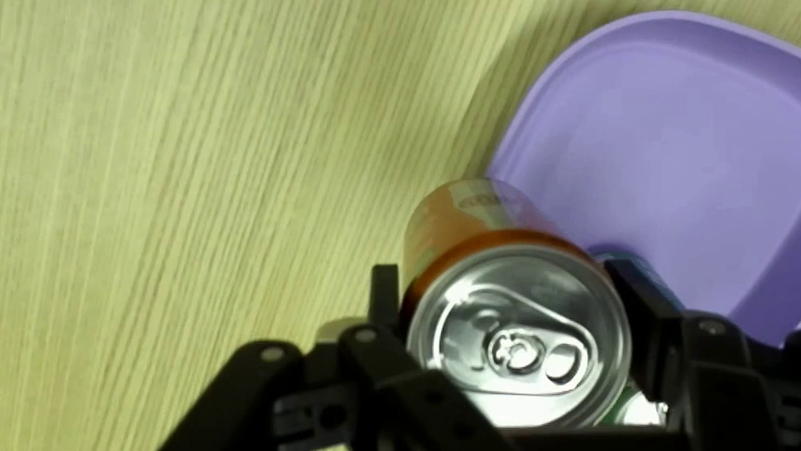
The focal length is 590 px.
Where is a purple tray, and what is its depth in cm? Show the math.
Position in the image: (697, 147)
Edge pixels: (644, 258), (770, 37)
Size in pixels = sqrt((770 - 644)^2 + (258 - 37)^2) = 254 px
True size: about 11.9 cm
Depth = focal length * true size / size in pixels = 590 * 11.9 / 254 = 27.6 cm
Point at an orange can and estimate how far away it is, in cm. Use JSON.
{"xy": [512, 306], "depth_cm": 14.3}
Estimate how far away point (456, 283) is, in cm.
14.3
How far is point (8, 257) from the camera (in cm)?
31.0
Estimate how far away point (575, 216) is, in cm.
30.6
